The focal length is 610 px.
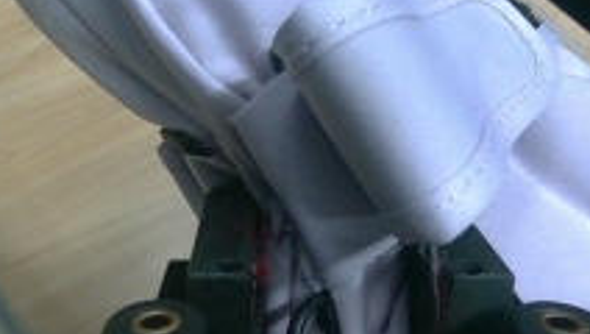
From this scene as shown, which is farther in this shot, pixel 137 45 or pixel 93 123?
pixel 93 123

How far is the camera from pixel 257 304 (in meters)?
0.09

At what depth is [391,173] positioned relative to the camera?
0.259 ft

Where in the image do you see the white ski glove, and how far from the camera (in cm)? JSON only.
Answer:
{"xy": [332, 54], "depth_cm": 7.7}

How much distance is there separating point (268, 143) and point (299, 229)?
1.4 cm

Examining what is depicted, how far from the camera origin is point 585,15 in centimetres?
61.0

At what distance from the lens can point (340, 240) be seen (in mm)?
90

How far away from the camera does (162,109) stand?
0.11 m

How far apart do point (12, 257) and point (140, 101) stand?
210 mm

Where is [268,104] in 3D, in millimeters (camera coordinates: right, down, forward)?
(-4, -9, 86)

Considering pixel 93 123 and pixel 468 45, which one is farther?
pixel 93 123

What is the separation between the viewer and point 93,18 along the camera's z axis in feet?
0.32

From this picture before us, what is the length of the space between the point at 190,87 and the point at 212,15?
0.037ft

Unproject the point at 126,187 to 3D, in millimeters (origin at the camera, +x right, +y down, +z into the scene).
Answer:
(-92, 12, 324)

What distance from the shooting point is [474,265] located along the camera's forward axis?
0.08m

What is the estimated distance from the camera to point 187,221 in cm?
32.2

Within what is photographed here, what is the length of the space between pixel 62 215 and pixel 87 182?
0.03m

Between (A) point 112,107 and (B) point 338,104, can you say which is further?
(A) point 112,107
